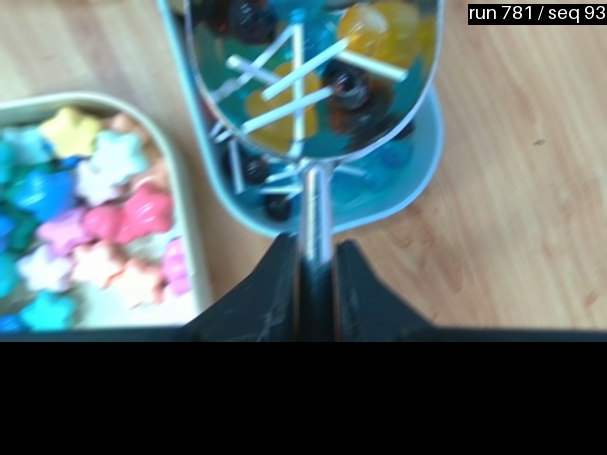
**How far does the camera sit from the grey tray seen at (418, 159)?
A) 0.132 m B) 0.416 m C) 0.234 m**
C

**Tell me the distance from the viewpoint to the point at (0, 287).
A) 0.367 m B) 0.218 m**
B

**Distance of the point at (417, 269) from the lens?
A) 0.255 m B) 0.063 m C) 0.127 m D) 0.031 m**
A

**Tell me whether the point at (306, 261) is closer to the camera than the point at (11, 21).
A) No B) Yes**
B

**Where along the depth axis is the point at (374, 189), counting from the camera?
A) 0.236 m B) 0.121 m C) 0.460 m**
A

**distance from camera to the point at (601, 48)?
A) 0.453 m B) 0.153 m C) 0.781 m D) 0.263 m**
D

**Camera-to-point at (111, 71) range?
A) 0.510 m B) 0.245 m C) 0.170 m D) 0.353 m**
B

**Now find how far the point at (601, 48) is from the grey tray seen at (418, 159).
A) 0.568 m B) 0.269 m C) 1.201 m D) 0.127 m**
D

